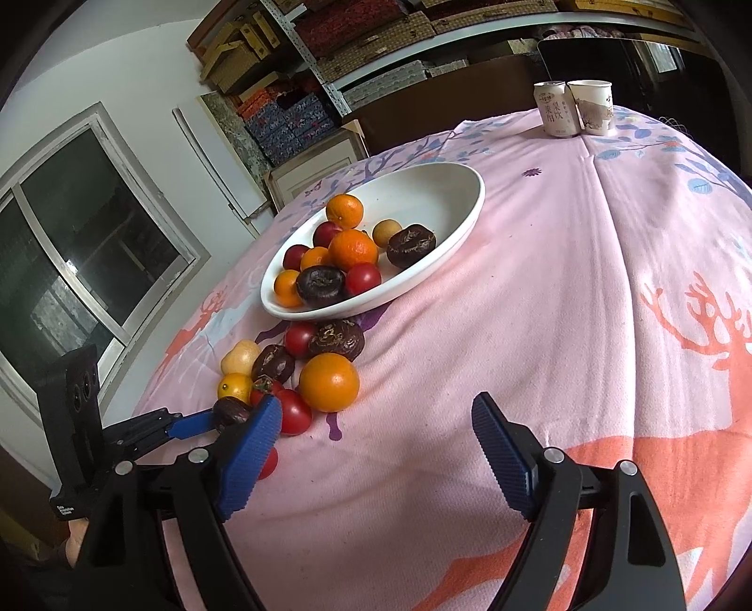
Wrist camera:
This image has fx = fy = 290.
**Question:** If you read the image row by row starting at the bottom edge, which of the orange at pixel x=330, y=382 or the tangerine at pixel x=351, y=246 comes up first?
A) the orange B) the tangerine
**Answer:** A) the orange

**Question:** Scanning this photo from top to bottom, which of the tangerine at pixel x=351, y=246 or the orange at pixel x=330, y=382 do you reach last?
A) the tangerine B) the orange
**Answer:** B) the orange

